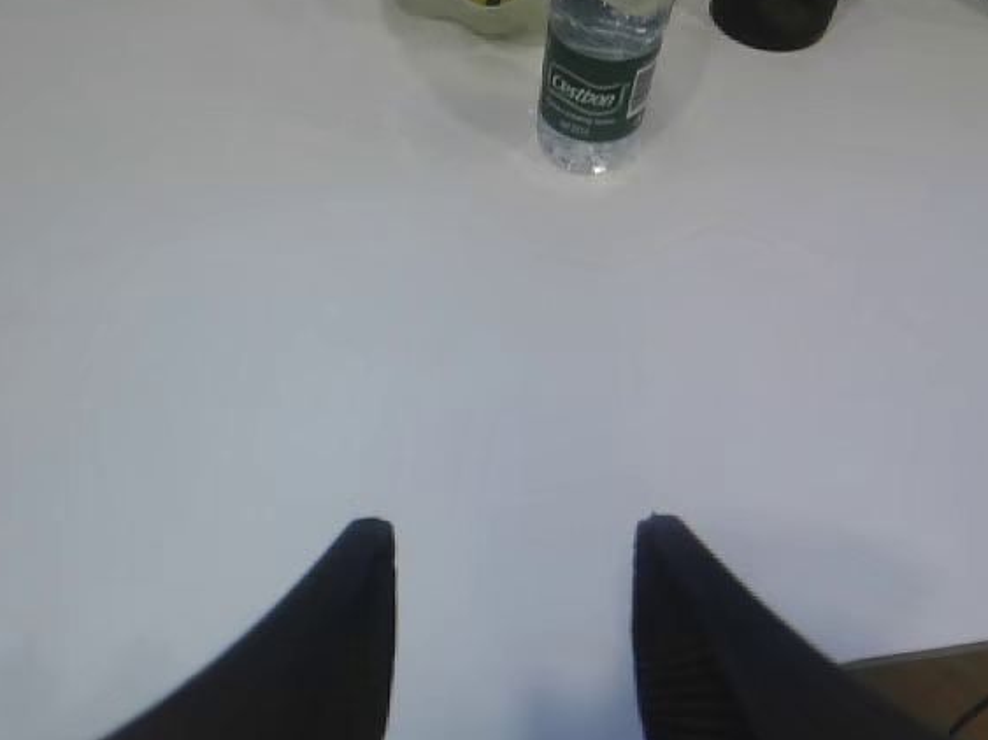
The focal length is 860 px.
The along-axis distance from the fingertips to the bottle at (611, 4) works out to 33.9 cm.
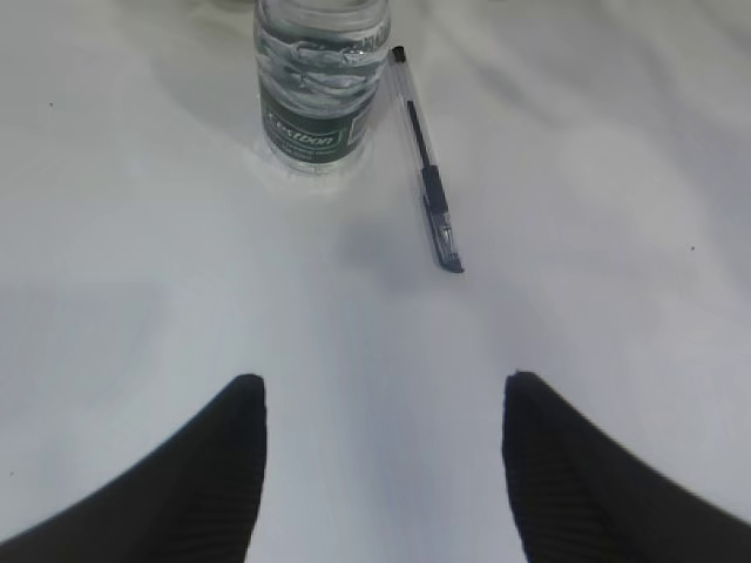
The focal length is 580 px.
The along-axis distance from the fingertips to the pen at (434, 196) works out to 24.0 cm.
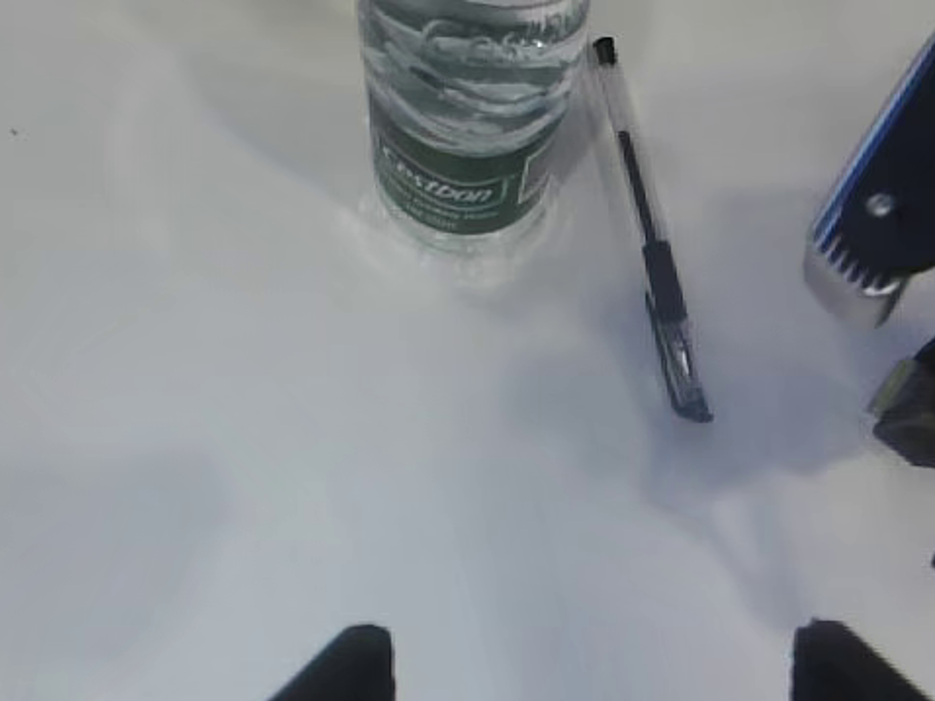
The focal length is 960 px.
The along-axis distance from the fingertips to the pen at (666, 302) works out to 23.9 cm.
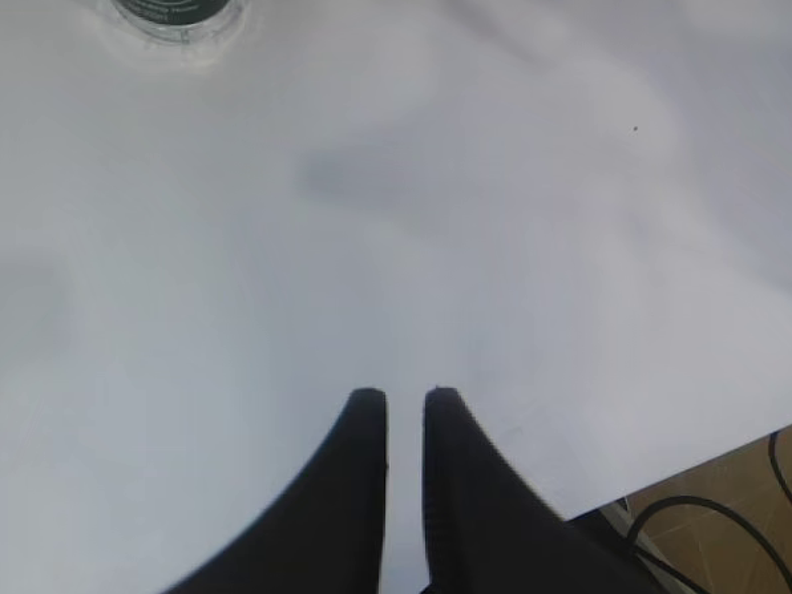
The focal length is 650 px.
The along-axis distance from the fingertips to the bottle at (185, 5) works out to 19.4 cm.
